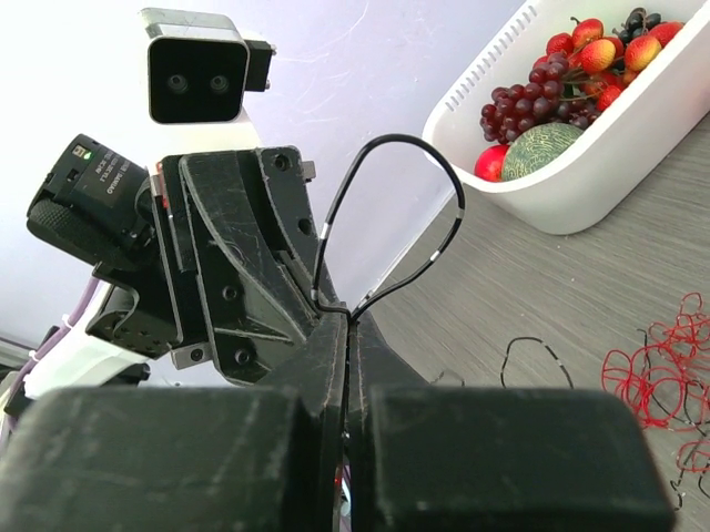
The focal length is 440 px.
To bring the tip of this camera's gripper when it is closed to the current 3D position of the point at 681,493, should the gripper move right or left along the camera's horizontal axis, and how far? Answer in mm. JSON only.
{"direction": "right", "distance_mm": 273}

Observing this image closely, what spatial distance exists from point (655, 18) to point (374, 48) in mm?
372

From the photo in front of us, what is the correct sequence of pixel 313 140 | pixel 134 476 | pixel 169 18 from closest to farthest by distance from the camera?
pixel 134 476 → pixel 169 18 → pixel 313 140

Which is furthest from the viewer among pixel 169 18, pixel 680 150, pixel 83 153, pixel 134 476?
pixel 680 150

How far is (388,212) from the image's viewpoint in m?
0.81

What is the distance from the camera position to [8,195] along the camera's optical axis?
57.6cm

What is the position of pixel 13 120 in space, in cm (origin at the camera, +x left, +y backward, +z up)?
(43.6, -54.7, 18.5)

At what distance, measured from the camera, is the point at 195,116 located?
0.20 m

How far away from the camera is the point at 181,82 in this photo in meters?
0.19

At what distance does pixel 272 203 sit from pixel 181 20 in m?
0.09

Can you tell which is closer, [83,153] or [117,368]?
[83,153]

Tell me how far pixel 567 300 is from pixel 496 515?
54.2cm

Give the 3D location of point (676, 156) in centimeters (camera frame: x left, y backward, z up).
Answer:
(-37.6, -50.6, 12.8)

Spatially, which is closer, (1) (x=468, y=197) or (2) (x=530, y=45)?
(2) (x=530, y=45)

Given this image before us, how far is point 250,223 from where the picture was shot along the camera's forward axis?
18.2 cm

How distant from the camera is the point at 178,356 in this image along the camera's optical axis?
199 mm

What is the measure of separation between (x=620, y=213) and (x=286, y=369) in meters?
0.55

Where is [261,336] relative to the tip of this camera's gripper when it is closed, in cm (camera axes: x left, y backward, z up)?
(3.7, -3.1, -1.1)

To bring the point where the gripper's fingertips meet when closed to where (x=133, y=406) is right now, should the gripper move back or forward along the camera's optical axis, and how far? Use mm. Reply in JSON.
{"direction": "back", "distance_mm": 116}

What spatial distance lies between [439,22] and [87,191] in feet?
2.12

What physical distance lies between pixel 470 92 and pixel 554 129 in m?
0.18

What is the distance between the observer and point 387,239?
833 millimetres

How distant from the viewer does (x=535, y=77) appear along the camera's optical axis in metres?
0.54

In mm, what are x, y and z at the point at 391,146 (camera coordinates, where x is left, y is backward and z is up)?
(-60, -755, 206)

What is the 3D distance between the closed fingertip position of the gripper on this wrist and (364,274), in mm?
696

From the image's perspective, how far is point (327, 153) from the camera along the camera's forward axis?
2.369 feet

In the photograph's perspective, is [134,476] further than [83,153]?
No
